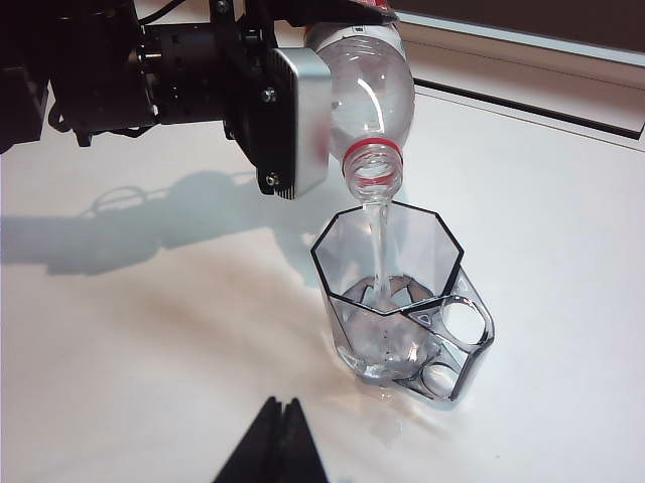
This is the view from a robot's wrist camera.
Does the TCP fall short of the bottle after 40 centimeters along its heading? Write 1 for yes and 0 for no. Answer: 0
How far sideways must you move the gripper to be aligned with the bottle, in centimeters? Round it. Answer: Estimate: 3 centimeters to the right.
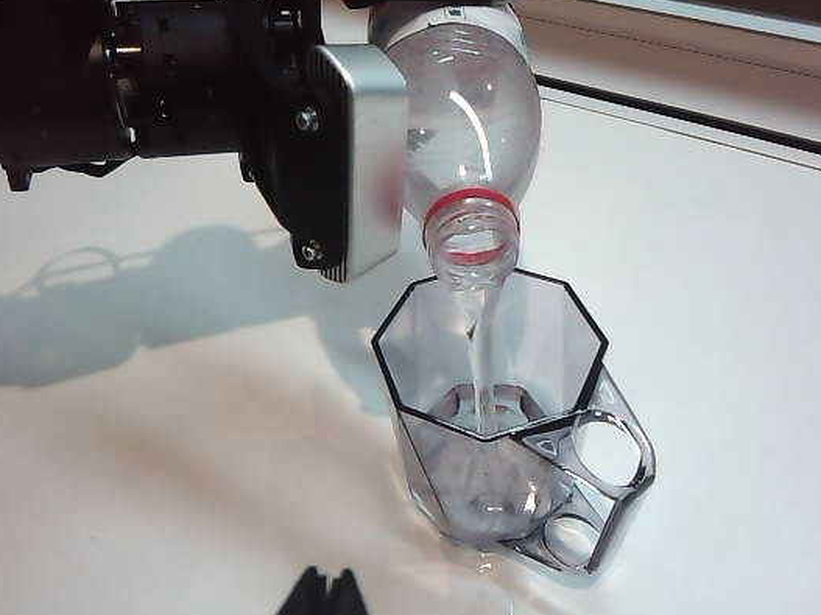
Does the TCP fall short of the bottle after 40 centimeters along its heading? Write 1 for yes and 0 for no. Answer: 0
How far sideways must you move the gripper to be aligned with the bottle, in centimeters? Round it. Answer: Estimate: 3 centimeters to the right.
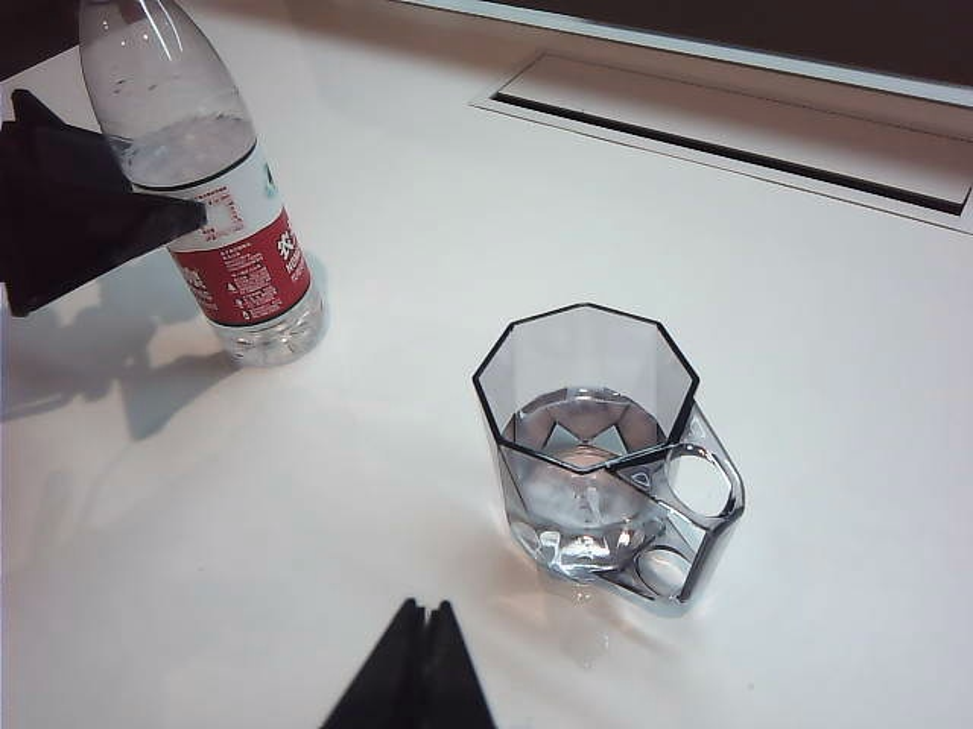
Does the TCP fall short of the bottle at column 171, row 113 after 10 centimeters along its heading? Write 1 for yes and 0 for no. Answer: 1
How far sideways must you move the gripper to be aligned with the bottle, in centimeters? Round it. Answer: Estimate: 13 centimeters to the left.
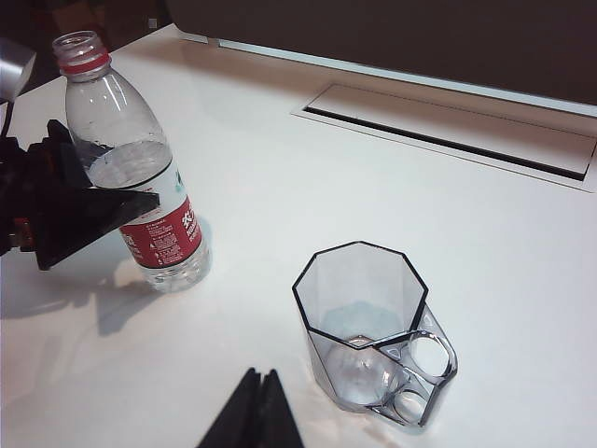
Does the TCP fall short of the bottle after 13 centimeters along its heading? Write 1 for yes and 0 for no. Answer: 1
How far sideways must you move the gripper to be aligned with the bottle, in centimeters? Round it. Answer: Estimate: 13 centimeters to the left.
